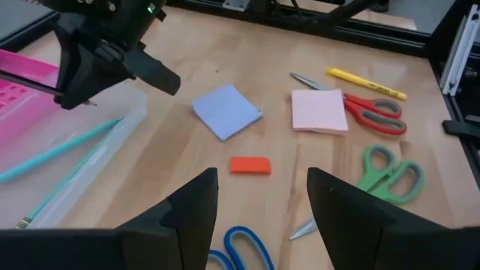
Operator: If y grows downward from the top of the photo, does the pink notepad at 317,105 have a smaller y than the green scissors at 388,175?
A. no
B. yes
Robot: B
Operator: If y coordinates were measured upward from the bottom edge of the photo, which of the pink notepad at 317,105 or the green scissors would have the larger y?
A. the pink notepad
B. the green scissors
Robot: A
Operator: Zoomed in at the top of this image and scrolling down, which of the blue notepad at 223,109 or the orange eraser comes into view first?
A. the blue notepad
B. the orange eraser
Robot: A
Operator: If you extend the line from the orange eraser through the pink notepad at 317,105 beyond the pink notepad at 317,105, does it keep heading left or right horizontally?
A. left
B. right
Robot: B
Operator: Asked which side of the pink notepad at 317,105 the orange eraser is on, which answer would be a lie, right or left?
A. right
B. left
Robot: A
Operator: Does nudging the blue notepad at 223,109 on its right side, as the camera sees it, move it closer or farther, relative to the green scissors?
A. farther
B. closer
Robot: A
